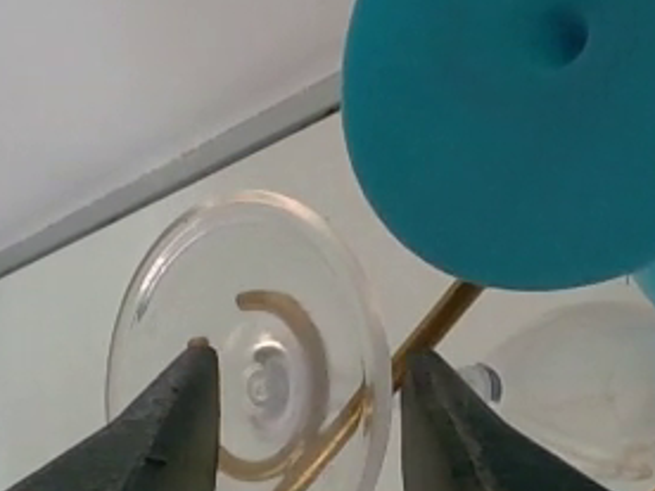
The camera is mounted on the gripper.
Looking through the camera, the spot at (473, 342) is about 20.8 inches away.
Looking through the camera, the spot at (435, 489) is about 4.0 inches away.
In camera coordinates, the spot at (84, 290) has a depth of 31.4 inches.
The straight-line distance between the spot at (463, 271) and the spot at (606, 207) is 0.8 inches.
Measured from the camera, the spot at (463, 271) is 5.1 inches away.
The distance from the camera to the spot at (449, 162) is 5.4 inches.
Relative to the camera, the spot at (606, 207) sits at a depth of 4.7 inches.
The spot at (594, 91) appears at a camera distance of 4.9 inches.
